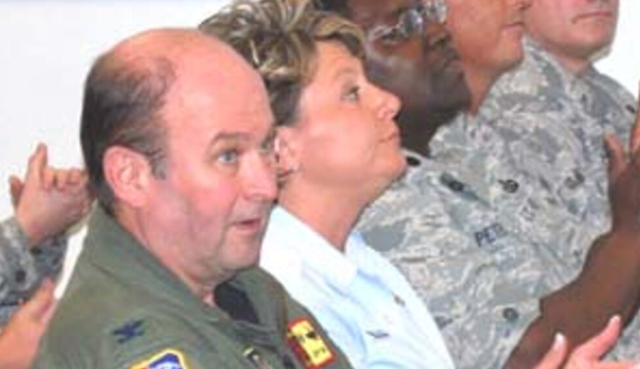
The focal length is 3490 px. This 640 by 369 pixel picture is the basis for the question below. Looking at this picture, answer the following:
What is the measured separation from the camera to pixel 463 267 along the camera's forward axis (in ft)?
16.5

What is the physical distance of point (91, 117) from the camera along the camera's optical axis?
372 cm

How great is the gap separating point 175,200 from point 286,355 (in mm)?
296

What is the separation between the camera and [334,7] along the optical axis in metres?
5.25

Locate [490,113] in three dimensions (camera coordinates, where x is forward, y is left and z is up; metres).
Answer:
(5.89, -0.29, 0.12)

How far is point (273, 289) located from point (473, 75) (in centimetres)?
183

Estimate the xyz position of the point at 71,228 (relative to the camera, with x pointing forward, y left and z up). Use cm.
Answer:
(676, 48, -8)

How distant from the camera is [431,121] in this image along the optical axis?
5.28 metres

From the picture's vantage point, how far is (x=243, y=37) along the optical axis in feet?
14.5

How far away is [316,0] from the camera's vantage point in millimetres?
4714

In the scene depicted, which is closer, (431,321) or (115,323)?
(115,323)

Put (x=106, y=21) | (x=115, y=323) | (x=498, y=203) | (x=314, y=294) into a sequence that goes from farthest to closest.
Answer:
(x=106, y=21) > (x=498, y=203) > (x=314, y=294) > (x=115, y=323)

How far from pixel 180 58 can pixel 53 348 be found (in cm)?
40

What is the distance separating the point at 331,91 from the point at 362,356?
346 mm

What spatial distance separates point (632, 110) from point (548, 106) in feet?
1.73

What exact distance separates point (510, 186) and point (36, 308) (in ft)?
2.54

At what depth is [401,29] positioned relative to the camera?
5.15 metres

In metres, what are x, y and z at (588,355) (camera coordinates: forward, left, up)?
(3.77, -0.29, -0.18)

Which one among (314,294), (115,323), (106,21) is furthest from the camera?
(106,21)

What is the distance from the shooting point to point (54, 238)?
21.0 ft

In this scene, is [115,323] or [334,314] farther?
[334,314]

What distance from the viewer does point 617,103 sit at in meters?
6.51

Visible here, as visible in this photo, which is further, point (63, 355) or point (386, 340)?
point (386, 340)
